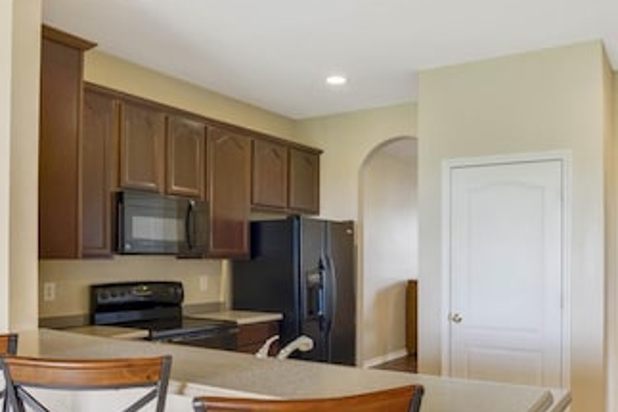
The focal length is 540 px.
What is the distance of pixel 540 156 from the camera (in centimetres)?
353

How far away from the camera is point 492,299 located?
3.64m

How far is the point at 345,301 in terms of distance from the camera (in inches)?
193

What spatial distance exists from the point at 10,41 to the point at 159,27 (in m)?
1.27

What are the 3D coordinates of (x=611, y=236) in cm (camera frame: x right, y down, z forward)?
(211, 21, 355)

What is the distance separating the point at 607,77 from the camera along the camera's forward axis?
11.8 ft

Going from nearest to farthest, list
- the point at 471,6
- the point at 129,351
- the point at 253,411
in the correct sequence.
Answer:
the point at 253,411
the point at 129,351
the point at 471,6

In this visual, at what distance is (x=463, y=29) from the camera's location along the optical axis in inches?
132

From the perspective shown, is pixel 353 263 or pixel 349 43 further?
pixel 353 263

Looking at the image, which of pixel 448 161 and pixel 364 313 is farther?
pixel 364 313

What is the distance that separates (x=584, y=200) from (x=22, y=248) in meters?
3.12

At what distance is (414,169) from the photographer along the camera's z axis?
7532 mm

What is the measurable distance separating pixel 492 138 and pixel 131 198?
2487mm

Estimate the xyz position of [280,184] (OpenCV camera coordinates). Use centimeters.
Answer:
(-23, -17, 508)

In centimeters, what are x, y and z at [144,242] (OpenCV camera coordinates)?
(-109, 27, 384)

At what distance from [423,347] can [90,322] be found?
92.3 inches

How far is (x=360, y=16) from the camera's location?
3249mm

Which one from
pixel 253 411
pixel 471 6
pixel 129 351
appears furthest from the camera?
pixel 471 6

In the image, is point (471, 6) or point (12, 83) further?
point (471, 6)

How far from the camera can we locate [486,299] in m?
3.66

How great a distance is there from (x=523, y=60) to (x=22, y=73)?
2.93 m

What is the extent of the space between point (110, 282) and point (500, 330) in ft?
9.19

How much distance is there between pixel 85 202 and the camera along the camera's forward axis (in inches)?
140
